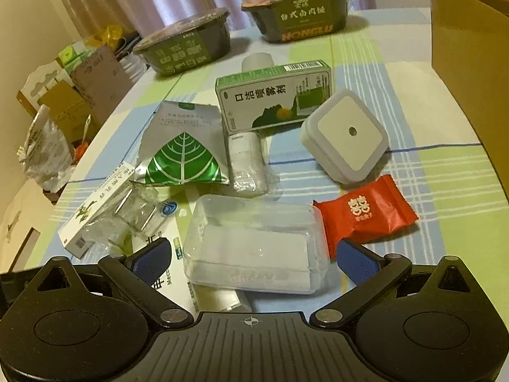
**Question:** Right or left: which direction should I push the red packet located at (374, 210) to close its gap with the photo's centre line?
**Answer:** Left

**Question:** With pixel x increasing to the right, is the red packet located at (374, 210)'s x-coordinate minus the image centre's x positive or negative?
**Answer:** Positive

